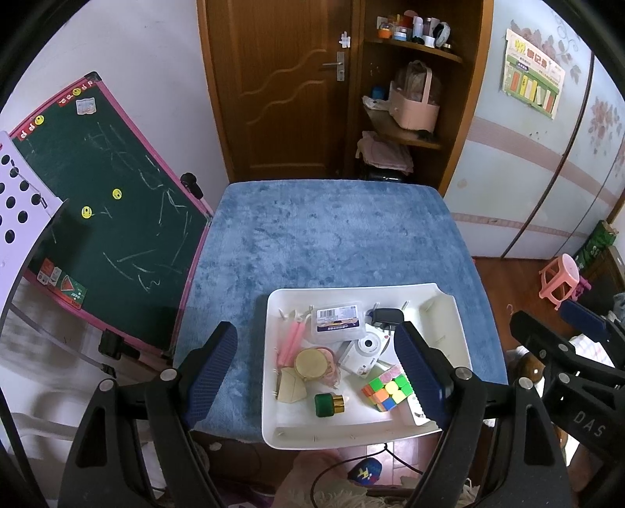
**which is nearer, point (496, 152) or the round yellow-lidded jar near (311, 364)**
round yellow-lidded jar near (311, 364)

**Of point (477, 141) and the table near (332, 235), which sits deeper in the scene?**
point (477, 141)

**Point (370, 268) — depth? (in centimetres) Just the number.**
49.3

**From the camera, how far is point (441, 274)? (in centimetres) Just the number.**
48.1

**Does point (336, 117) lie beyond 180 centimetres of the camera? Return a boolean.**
false

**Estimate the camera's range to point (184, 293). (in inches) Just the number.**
23.9

